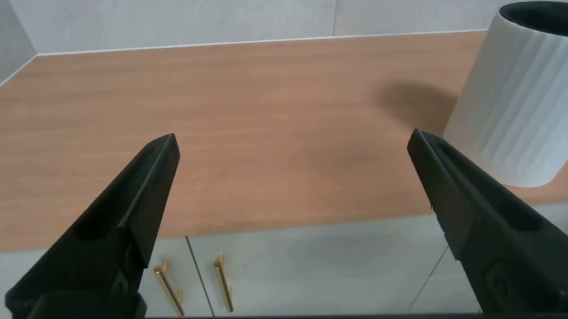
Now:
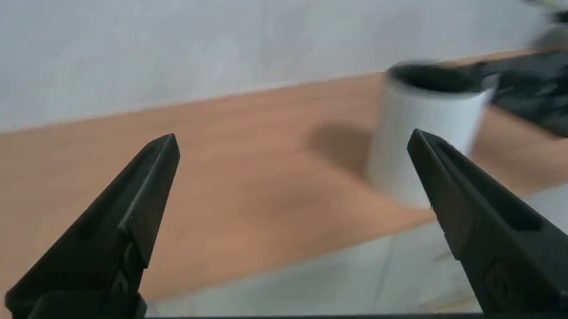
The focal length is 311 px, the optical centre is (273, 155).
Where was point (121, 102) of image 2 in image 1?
[182, 39]
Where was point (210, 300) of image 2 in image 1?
[246, 246]
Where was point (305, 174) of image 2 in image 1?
[369, 130]
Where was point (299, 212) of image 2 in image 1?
[357, 169]
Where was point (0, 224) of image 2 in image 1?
[56, 138]
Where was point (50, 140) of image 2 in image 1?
[111, 68]
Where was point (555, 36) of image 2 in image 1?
out of view
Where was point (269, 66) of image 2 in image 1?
[342, 13]
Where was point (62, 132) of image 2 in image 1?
[123, 62]
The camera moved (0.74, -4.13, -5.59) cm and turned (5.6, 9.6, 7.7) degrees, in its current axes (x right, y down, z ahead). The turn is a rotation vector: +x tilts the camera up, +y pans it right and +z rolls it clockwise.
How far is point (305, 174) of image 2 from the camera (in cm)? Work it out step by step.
In image 1: (369, 130)
Lens distortion: small
Without the rotation = (369, 130) rotated by (-5.6, -9.6, -7.7) degrees = (312, 152)
Parallax in y = 152 - 174 = -22 px
Pixels from centre = 152 - 155 = -3 px
Depth = (focal length * move down - pixels from centre * move ahead) / parallax = (311 * (-4.13) - (-3) * (-5.59)) / (-22) = (-1284.43 - 16.77) / (-22) = -1301.2 / (-22) = 59.1 cm
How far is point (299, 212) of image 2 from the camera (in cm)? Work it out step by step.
In image 1: (357, 169)
Lens distortion: small
Without the rotation = (357, 169) rotated by (-5.6, -9.6, -7.7) degrees = (307, 191)
Parallax in y = 191 - 212 = -21 px
Pixels from centre = 191 - 155 = 36 px
Depth = (focal length * move down - pixels from centre * move ahead) / parallax = (311 * (-4.13) - 36 * (-5.59)) / (-21) = (-1284.43 - (-201.24)) / (-21) = -1083.19 / (-21) = 51.6 cm
